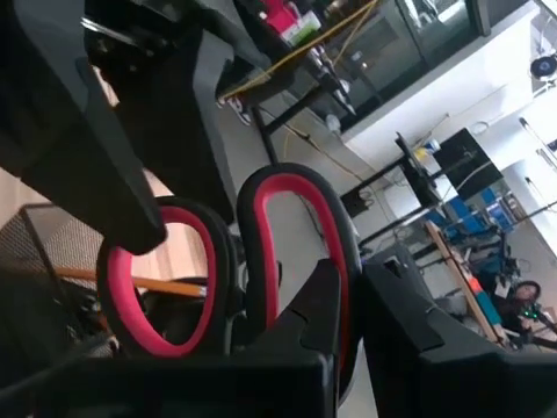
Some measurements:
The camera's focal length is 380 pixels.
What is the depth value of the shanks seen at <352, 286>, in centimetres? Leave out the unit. 9.6
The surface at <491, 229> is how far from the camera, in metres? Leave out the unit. 3.345
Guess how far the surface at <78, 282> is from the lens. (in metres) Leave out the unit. 0.278
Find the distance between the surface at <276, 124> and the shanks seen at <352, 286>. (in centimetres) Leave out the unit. 329.9
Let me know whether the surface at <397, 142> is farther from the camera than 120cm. Yes
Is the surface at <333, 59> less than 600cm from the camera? Yes
